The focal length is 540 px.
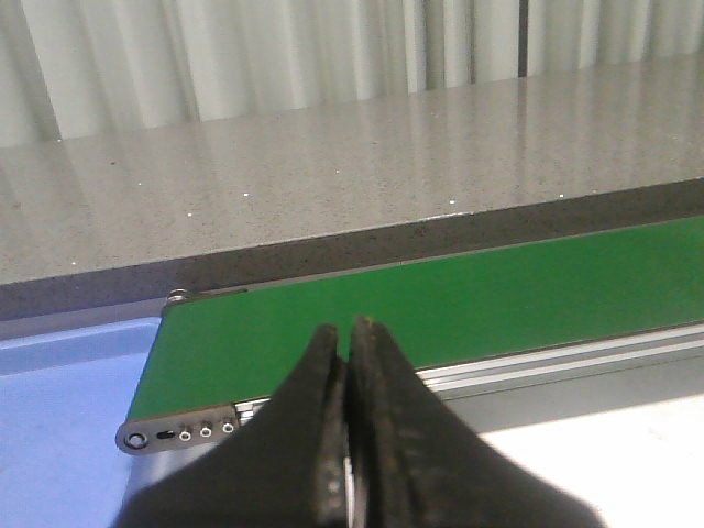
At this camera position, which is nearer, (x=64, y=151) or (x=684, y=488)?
(x=684, y=488)

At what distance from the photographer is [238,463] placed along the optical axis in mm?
66

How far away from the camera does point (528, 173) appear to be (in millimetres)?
632

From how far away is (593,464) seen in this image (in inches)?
14.89

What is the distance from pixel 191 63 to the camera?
3.460ft

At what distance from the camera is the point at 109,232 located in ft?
2.031

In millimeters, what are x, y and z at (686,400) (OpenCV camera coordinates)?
(257, 124, 418)

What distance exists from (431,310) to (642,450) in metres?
0.177

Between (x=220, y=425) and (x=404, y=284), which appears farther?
(x=404, y=284)

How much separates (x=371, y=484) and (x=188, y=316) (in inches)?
16.76

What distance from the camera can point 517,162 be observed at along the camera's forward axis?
0.668m

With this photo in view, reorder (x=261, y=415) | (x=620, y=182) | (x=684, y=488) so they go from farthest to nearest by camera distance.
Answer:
(x=620, y=182)
(x=684, y=488)
(x=261, y=415)

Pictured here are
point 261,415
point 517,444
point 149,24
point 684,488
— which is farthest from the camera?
point 149,24

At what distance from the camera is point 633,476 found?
1.200 ft

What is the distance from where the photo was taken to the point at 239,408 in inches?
14.67

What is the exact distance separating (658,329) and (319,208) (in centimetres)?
35.3

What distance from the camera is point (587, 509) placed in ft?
0.191

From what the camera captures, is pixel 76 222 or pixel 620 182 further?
pixel 76 222

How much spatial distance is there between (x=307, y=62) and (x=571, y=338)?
33.74 inches

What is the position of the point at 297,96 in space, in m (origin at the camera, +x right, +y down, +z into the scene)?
(-0.116, -0.301, 1.132)

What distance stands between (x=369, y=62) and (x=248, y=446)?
110.1cm

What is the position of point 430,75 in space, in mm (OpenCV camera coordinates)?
(166, -350, 1154)

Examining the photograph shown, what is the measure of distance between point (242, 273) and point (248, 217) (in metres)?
0.084
